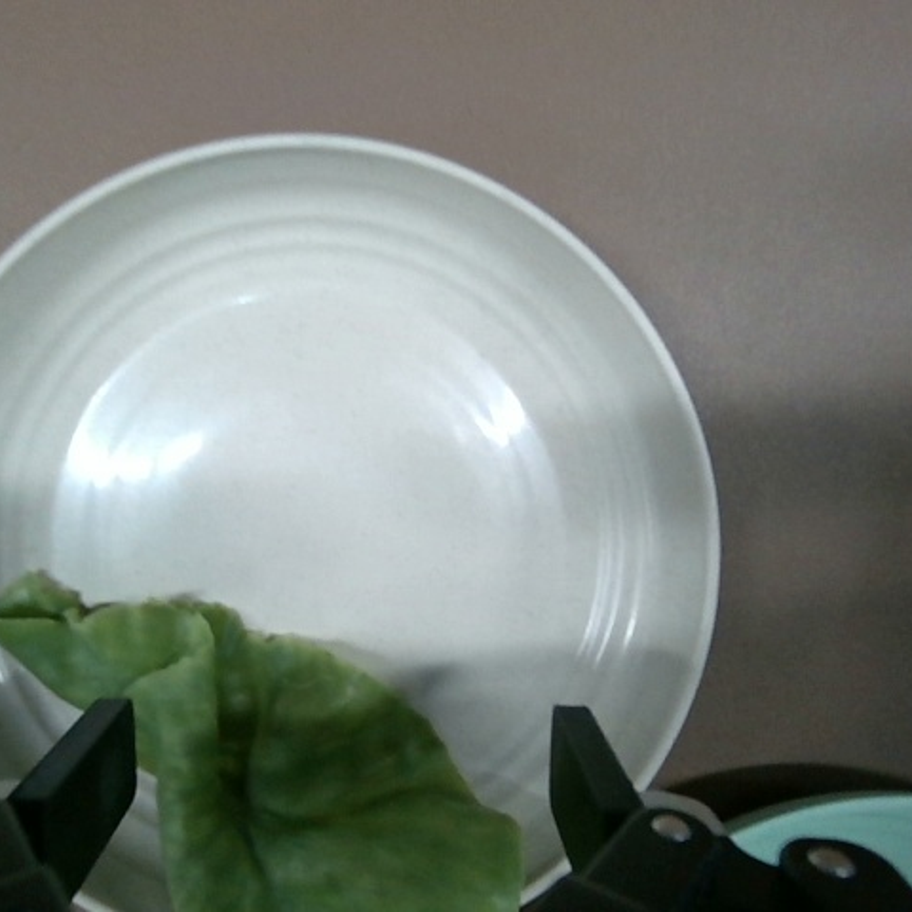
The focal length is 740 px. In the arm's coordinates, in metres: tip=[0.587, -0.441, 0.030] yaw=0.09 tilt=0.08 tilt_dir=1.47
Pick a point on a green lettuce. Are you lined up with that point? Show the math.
Green lettuce: pixel (310, 793)
Going straight down, the gripper lands at: (347, 712)
Offset right in the image ≈ -0.009 m
Offset up in the image ≈ -0.019 m
Image right, in the arm's axes = (cos(yaw), sin(yaw)) = (cos(0.09), sin(0.09)) = (0.996, 0.090)
Image up, in the arm's axes = (-sin(yaw), cos(yaw)) = (-0.090, 0.996)
Move = offset right · image right + offset up · image up = -0.009 · (0.996, 0.090) + (-0.019) · (-0.090, 0.996) = (-0.007, -0.020) m
Goal = tip + move = (0.587, -0.441) + (-0.007, -0.020) = (0.580, -0.461) m
Distance to move = √((-0.007)² + (-0.020)²) = 0.021 m
Lined up (within 0.02 m)? 0.021 ≥ 0.02, so no
